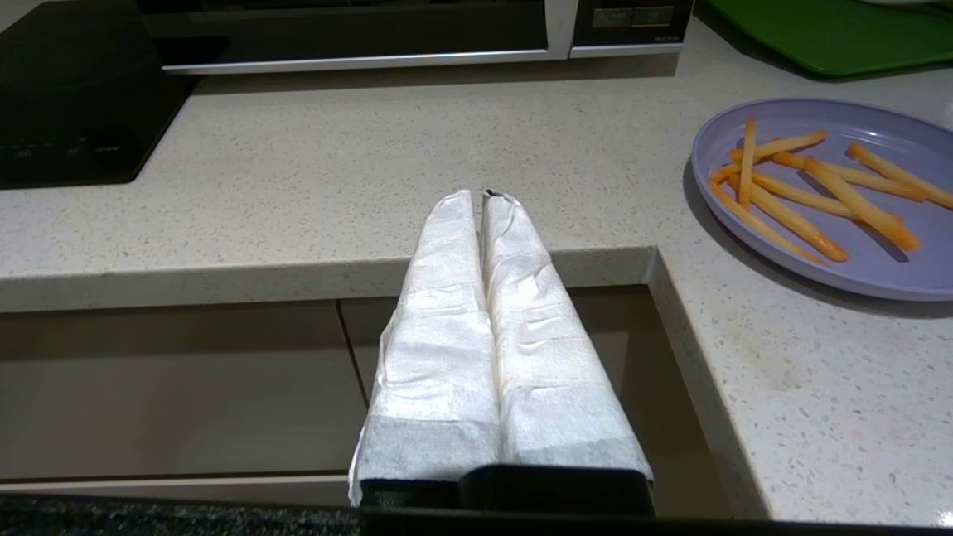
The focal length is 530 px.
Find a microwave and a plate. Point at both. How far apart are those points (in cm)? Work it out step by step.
Microwave: pixel (254, 4), depth ≈ 46.7 cm
Plate: pixel (892, 273), depth ≈ 29.8 cm
Difference in the image plane ≈ 47.5 cm
Depth difference = 46.7 − 29.8 = 16.9 cm
Total distance = √(difference in the image plane² + depth difference²) = √(47.5² + 16.9²) = 50.4 cm
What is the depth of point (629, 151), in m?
0.390
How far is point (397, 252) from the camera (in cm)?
34.9
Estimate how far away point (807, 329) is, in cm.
28.5
